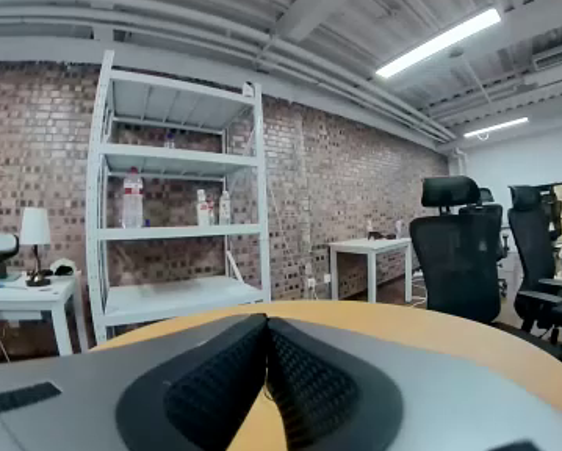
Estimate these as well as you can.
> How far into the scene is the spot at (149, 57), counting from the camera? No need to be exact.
Maybe 1.5 m.
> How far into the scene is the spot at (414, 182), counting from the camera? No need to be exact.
Maybe 3.6 m.
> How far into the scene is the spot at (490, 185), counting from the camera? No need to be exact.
Maybe 3.5 m.
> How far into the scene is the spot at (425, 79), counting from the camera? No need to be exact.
Maybe 2.3 m.
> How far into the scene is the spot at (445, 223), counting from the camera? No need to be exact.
Maybe 1.0 m.
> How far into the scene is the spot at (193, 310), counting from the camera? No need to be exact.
Maybe 1.2 m.
